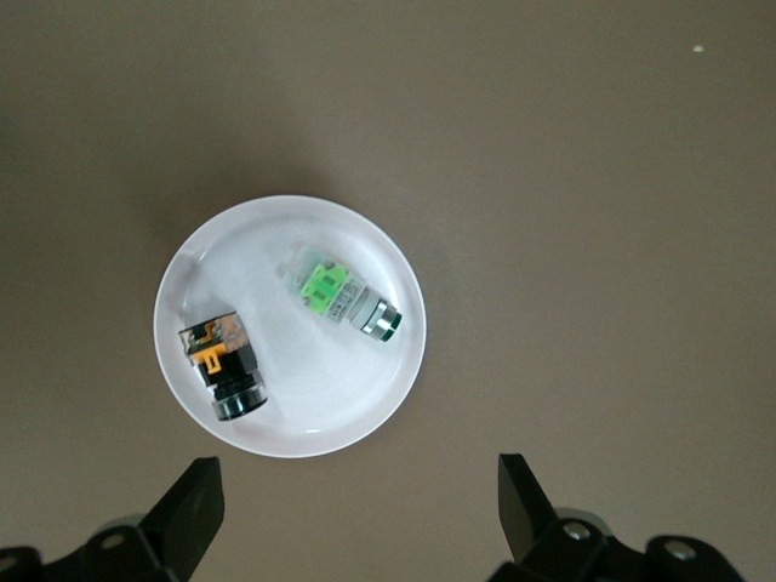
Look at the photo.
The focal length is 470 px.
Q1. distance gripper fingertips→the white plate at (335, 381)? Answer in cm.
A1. 18.4

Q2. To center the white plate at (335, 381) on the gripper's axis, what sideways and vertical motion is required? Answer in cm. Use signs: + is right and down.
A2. -2.8, 2.6

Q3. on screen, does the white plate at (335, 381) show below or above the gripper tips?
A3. above

